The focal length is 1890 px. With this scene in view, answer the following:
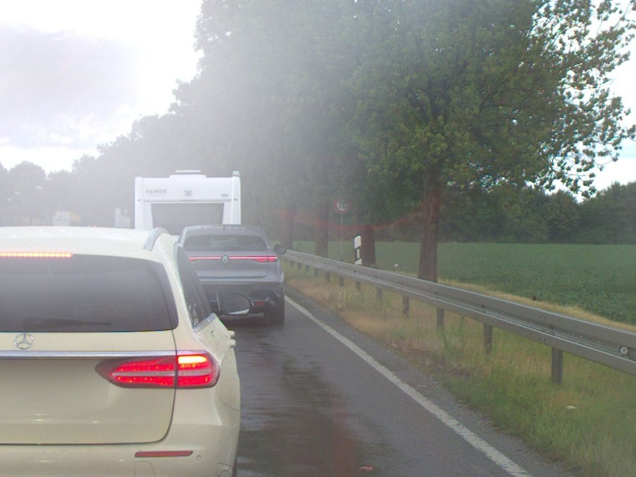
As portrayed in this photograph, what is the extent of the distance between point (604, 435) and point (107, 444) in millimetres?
5703

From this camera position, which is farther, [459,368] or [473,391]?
[459,368]

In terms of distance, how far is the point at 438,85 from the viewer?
158ft

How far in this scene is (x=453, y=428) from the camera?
14.1 m

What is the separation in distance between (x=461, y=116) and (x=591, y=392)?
34257 millimetres

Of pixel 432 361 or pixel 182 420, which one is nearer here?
pixel 182 420

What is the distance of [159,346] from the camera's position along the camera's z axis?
7.93 meters

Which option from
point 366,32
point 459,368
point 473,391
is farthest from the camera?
point 366,32

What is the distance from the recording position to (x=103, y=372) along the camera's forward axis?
782 cm

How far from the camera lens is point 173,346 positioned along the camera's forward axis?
26.1ft

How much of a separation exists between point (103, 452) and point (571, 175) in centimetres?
3931

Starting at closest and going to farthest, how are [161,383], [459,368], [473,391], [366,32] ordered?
[161,383] < [473,391] < [459,368] < [366,32]

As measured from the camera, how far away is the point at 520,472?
11.6 metres

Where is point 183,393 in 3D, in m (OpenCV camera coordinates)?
(-0.56, 0.64, 7.86)

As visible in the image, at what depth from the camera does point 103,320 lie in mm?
7810

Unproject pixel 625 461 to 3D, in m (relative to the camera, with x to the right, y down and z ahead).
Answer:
(1.83, 1.32, 11.35)

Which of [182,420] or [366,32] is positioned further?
[366,32]

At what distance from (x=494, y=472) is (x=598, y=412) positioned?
293 centimetres

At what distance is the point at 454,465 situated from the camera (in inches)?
472

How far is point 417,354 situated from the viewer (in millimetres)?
21424

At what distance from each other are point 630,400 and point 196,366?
8.90m

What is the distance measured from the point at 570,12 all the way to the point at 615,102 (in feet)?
19.9

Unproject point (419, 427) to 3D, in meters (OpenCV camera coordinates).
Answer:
(0.77, 1.42, 14.36)
